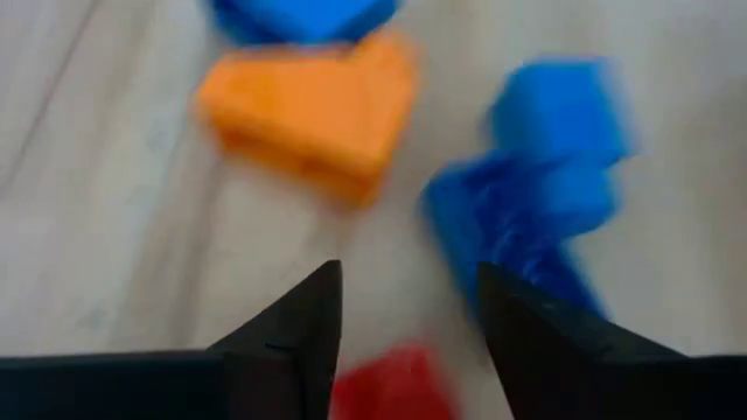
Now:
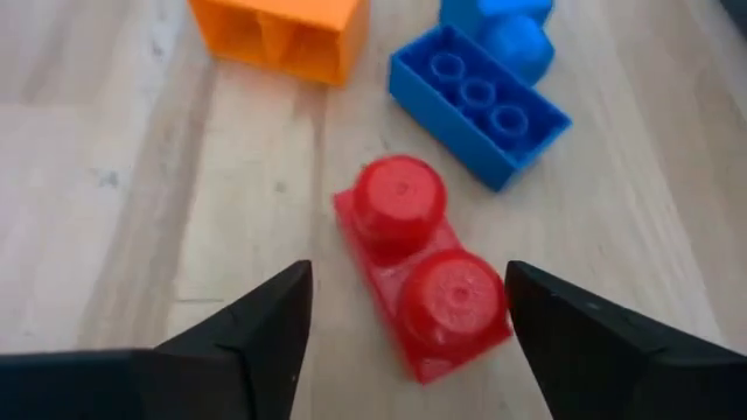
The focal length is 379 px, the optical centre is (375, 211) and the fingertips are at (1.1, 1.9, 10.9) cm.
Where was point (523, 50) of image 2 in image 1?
[581, 207]
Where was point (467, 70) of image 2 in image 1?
[514, 217]
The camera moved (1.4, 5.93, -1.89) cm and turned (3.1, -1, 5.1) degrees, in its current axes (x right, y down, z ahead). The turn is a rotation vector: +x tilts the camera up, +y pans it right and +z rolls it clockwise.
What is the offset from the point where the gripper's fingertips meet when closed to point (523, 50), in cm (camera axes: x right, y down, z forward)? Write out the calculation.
Match in image 1: (581, 207)
Lens distortion: small
With the camera's turn undone = (581, 207) rotated by (-3.1, 1, -5.1) degrees = (589, 209)
Shift in y = 209 - 50 = 159 px
Pixels from centre = 209 - 211 = -2 px
Depth = (focal length * move down - pixels from centre * move ahead) / shift = (379 * 5.93 - (-2) * (-1.89)) / 159 = (2247.47 - 3.78) / 159 = 2243.69 / 159 = 14.1 cm
Right of the camera = (x - centre x) * depth / focal length = (523 - 375) * 14.1 / 379 = 5.5 cm
Down from the camera = (y - centre y) * depth / focal length = (50 - 211) * 14.1 / 379 = -6.0 cm
Offset = (right, down, depth) - fingertips = (5.5, -6.0, 14.1) - (1.1, 1.9, 10.9) = (4.4, -7.9, 3.2) cm
If I closed now, would that point be between the fingertips? no
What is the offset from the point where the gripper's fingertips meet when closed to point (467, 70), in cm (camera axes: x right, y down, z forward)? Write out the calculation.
Match in image 1: (514, 217)
Lens distortion: small
With the camera's turn undone = (514, 217) rotated by (-3.1, 1, -5.1) degrees = (523, 225)
Shift in y = 225 - 70 = 155 px
Pixels from centre = 225 - 211 = 14 px
Depth = (focal length * move down - pixels from centre * move ahead) / shift = (379 * 5.93 - 14 * (-1.89)) / 155 = (2247.47 - (-26.46)) / 155 = 2273.93 / 155 = 14.7 cm
Right of the camera = (x - centre x) * depth / focal length = (467 - 375) * 14.7 / 379 = 3.6 cm
Down from the camera = (y - centre y) * depth / focal length = (70 - 211) * 14.7 / 379 = -5.5 cm
Offset = (right, down, depth) - fingertips = (3.6, -5.5, 14.7) - (1.1, 1.9, 10.9) = (2.5, -7.4, 3.8) cm
If I closed now, would that point be between the fingertips? no
